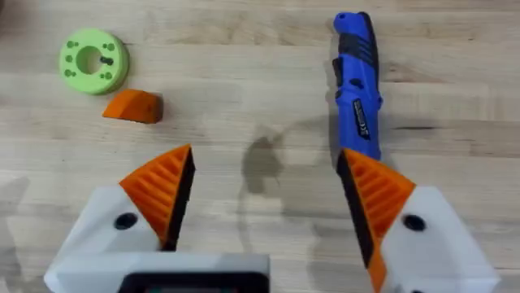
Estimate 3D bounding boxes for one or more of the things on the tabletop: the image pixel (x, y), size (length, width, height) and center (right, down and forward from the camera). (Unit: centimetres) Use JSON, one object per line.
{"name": "orange plastic piece", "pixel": [134, 105], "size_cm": [3.7, 2.9, 8.6], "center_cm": [-14.9, -4.9, 36.7]}
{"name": "blue cordless screwdriver", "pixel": [358, 99], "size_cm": [17.4, 5.1, 4.4], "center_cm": [11.8, -7.3, 36.4]}
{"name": "green plastic ring", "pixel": [75, 54], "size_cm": [9.0, 8.3, 2.2], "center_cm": [-22.3, -11.4, 40.5]}

